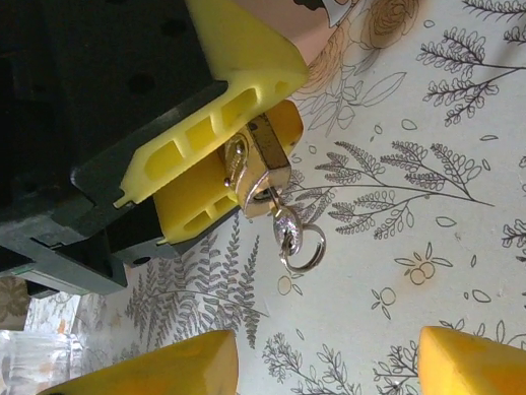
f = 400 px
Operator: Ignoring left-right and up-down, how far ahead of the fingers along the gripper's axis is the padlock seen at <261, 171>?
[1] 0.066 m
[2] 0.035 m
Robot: [2] 0.035 m
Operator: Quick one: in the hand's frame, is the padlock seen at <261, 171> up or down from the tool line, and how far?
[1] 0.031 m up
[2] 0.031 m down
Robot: [1] 0.031 m up
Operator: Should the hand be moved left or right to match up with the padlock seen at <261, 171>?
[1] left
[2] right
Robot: [1] left
